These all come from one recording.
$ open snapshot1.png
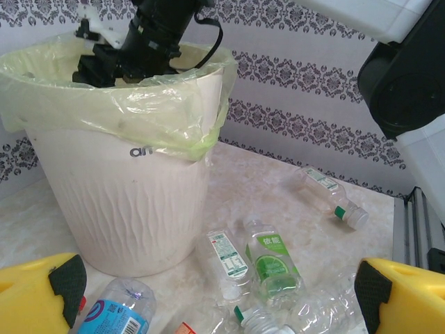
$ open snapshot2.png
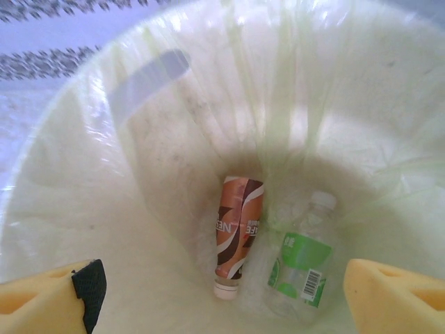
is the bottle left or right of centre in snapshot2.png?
right
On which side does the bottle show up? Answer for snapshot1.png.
left
